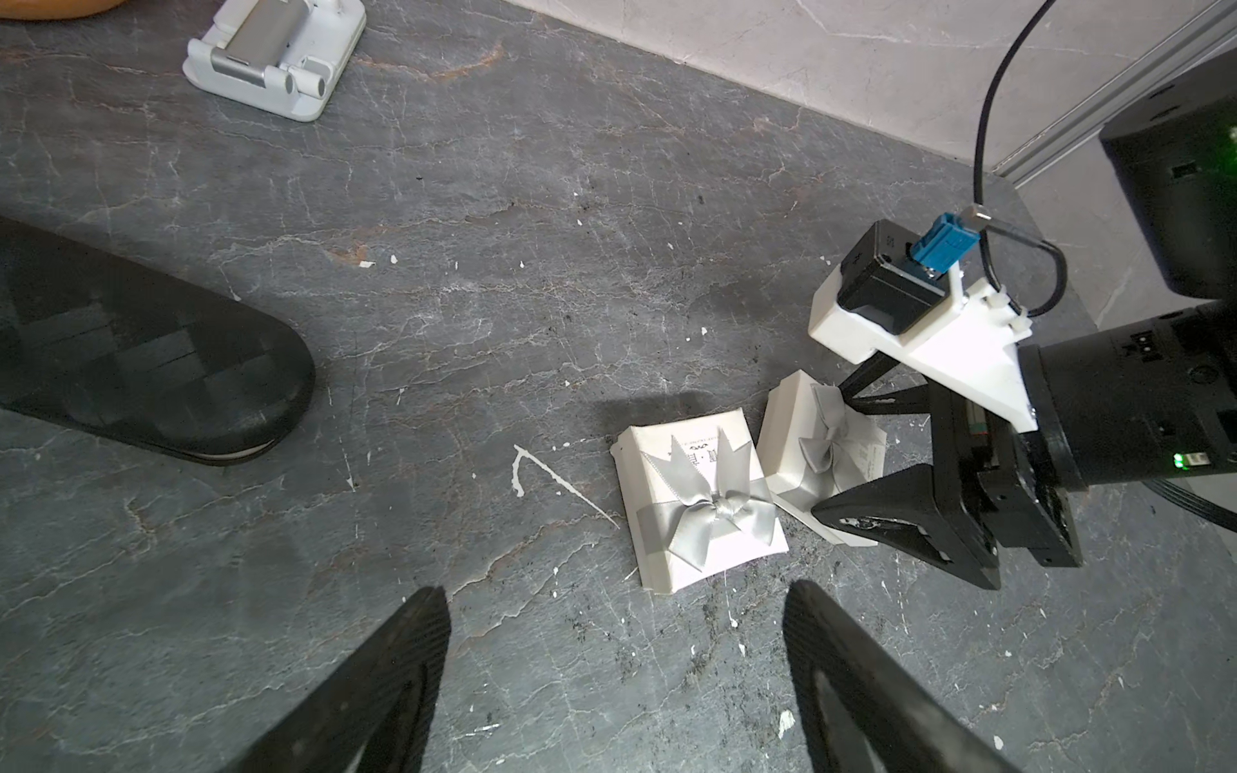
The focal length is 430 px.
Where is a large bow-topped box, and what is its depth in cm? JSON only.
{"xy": [698, 500], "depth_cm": 21.3}
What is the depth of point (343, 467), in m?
0.201
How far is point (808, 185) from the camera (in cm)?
44.2
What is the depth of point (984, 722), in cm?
27.0
